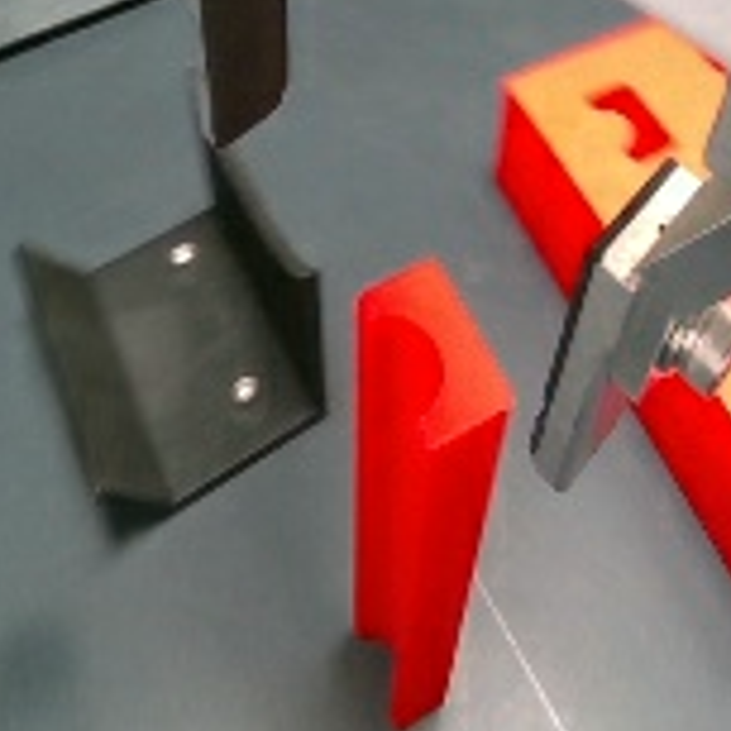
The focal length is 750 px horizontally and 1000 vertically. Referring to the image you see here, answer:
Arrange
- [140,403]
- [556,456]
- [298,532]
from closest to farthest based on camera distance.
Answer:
[556,456], [298,532], [140,403]

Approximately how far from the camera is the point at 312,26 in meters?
0.495

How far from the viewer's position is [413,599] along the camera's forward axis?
0.211 metres

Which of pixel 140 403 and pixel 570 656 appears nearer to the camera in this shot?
pixel 570 656

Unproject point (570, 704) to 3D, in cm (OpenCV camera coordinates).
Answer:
(8.0, 9.9, 29.0)

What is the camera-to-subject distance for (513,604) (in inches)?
12.17

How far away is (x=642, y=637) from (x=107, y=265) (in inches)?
11.29

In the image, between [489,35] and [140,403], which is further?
[489,35]

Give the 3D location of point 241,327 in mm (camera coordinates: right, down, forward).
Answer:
(-61, -14, 367)

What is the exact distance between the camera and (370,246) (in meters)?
0.403

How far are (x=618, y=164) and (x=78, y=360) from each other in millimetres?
258

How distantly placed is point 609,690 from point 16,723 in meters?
0.232

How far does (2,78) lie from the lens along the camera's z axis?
47.0 centimetres

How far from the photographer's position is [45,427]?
34.8 cm

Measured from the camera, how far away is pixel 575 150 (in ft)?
1.194

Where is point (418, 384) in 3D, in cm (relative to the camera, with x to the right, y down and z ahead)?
(1.3, 0.4, 19.4)

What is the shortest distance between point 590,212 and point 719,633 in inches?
5.79

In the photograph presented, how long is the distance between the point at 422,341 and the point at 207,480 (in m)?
0.172

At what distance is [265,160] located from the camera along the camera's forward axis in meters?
0.434

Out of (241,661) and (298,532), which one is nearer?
(241,661)

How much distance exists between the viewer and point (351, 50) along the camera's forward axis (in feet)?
1.585

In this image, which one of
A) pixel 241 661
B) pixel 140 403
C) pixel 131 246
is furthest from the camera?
pixel 131 246

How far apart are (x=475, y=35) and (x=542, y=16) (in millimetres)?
48
